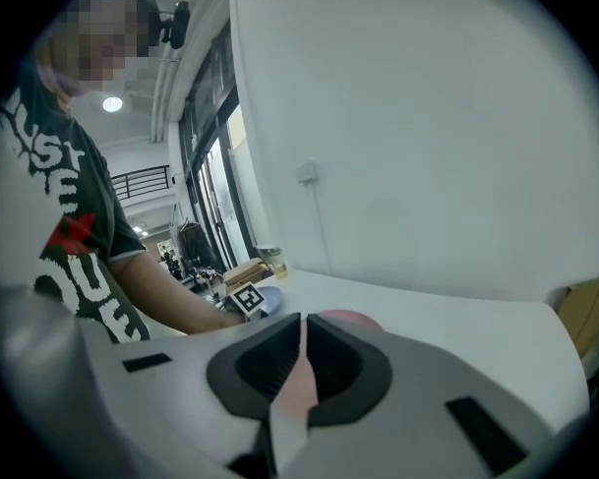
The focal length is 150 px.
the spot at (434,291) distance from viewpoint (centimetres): 42.7
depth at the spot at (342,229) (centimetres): 62.9
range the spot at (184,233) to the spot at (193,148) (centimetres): 168.3
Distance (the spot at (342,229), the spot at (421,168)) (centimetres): 37.9
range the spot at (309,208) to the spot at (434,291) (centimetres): 64.8
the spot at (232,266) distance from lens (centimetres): 243.3
